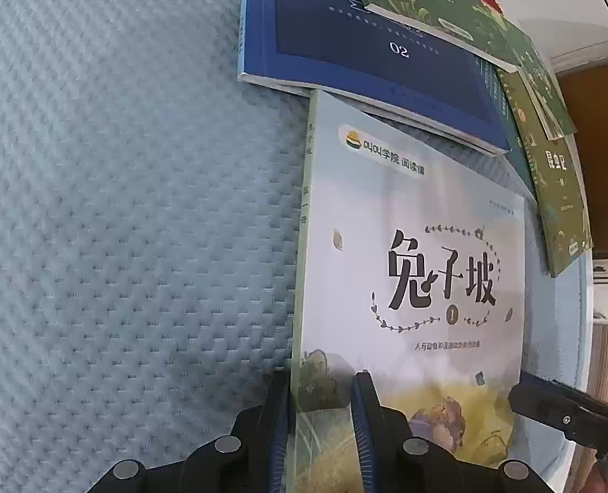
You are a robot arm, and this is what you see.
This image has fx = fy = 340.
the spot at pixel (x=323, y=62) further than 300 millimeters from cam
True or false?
false
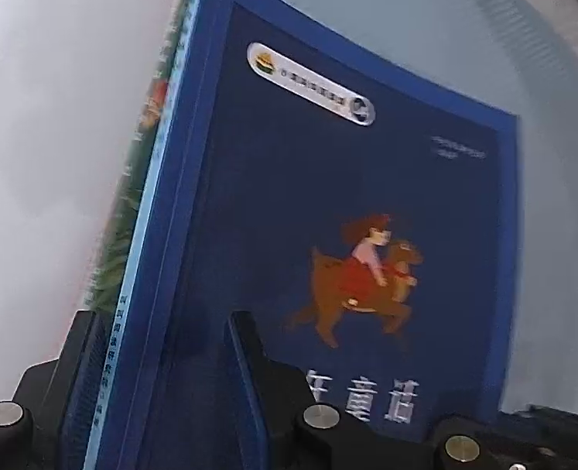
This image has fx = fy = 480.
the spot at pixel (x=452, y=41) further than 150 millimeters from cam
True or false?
true
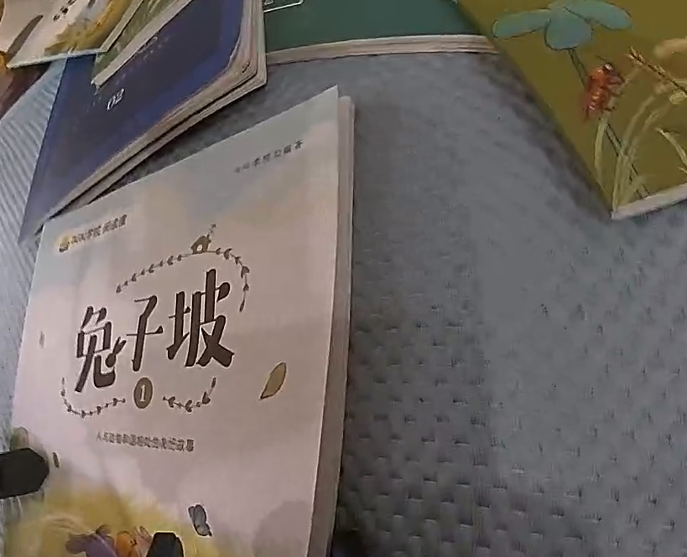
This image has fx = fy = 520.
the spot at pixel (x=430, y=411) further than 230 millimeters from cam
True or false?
false
